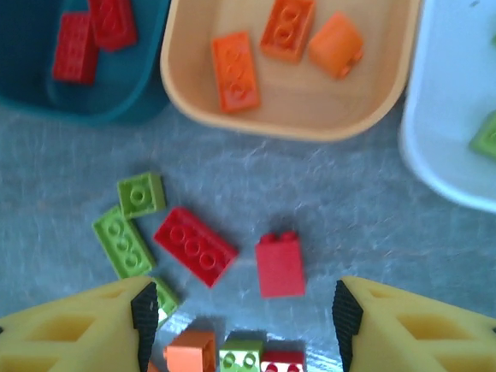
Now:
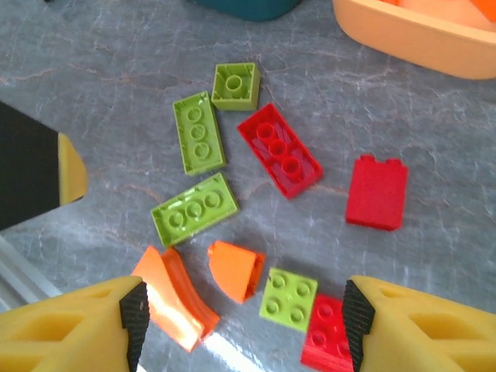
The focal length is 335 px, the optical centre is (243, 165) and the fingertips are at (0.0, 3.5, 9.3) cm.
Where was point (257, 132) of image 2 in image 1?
[172, 237]
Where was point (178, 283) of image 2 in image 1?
out of view
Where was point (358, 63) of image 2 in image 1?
[240, 141]
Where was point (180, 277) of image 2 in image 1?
out of view
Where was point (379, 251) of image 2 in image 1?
[301, 304]
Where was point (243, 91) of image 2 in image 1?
[147, 201]
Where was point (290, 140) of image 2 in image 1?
[201, 236]
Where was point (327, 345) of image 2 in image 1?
out of view
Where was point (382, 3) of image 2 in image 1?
[238, 122]
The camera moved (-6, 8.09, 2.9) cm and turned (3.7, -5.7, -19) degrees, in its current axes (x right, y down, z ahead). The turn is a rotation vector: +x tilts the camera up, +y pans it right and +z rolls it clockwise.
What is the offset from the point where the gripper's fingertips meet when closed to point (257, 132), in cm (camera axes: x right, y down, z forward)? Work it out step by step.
Same point in image 1: (172, 237)
Lens distortion: small
Without the rotation = (172, 237) rotated by (-3.7, 5.7, 19) degrees = (182, 236)
Disparity in y = 236 - 132 = 104 px
Pixels from centre = 236 - 165 = 71 px
Depth = (focal length · move down - pixels from centre · move ahead) / disparity = (335 · 8.09 - 71 · 2.9) / 104 = (2710.15 - 205.9) / 104 = 2504.25 / 104 = 24.1 cm
Right of the camera = (x - centre x) · depth / focal length = (257 - 243) · 24.1 / 335 = 1.0 cm
Down from the camera = (y - centre y) · depth / focal length = (132 - 165) · 24.1 / 335 = -2.4 cm
Offset = (right, down, depth) - fingertips = (1.0, -2.4, 24.1) - (0.0, 3.5, 9.3) = (1.0, -5.9, 14.8) cm
Between the fingers? no
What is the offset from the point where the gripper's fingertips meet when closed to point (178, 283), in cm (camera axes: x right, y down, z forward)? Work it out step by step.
Same point in image 1: out of view, so can't triangulate
Estimated depth ≈ 23.1 cm
Right of the camera = (x - centre x) · depth / focal length = (178 - 243) · 23.1 / 335 = -4.5 cm
Down from the camera = (y - centre y) · depth / focal length = (283 - 165) · 23.1 / 335 = 8.1 cm
Offset = (right, down, depth) - fingertips = (-4.5, 8.1, 23.1) - (0.0, 3.5, 9.3) = (-4.5, 4.6, 13.8) cm
Between the fingers? no
